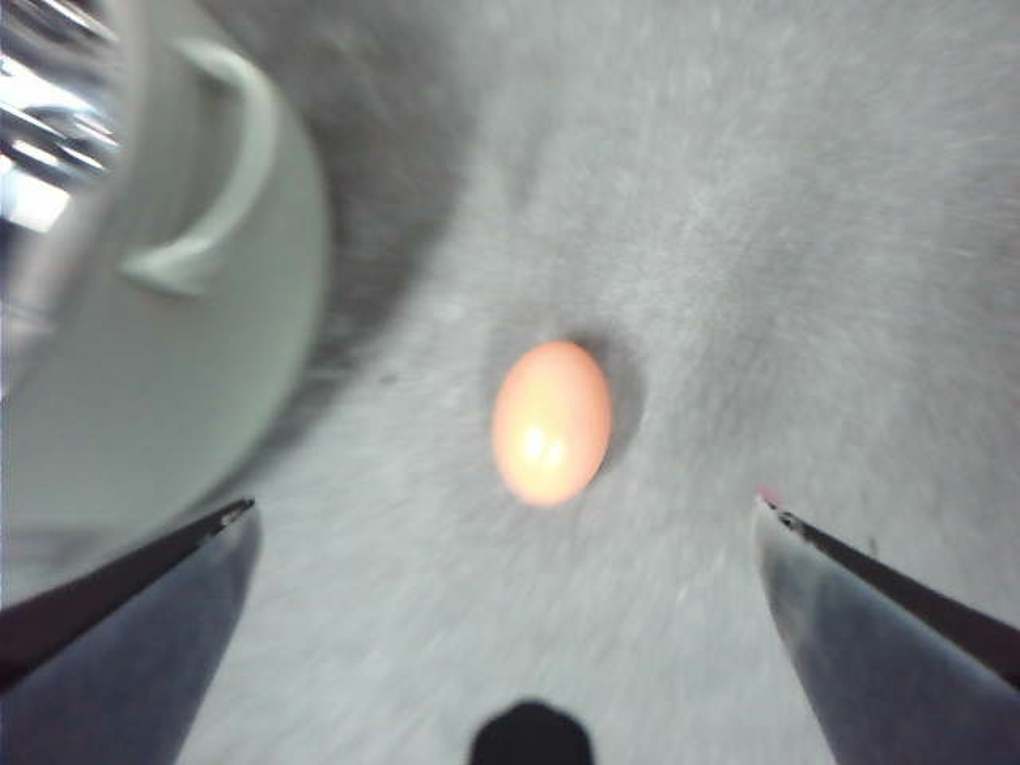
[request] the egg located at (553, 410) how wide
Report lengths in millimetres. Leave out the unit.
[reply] 43
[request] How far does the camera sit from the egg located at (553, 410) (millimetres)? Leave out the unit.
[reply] 250
